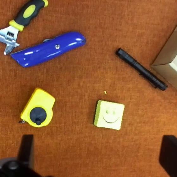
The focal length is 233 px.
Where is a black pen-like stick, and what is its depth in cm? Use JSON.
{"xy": [141, 68], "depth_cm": 45.6}
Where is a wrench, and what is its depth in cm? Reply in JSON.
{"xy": [15, 27], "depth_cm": 39.5}
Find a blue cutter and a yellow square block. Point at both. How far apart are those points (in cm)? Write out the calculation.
Blue cutter: at (49, 49), depth ≈ 40.8 cm
Yellow square block: at (109, 114), depth ≈ 44.6 cm
Difference in the image plane ≈ 16.2 cm
Depth difference = 44.6 - 40.8 = 3.8 cm
Straight-line distance = √(difference in the image plane² + depth difference²) = √(16.2² + 3.8²) = 16.6 cm
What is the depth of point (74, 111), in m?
0.451
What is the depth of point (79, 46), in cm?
43.8
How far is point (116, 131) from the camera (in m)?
0.475
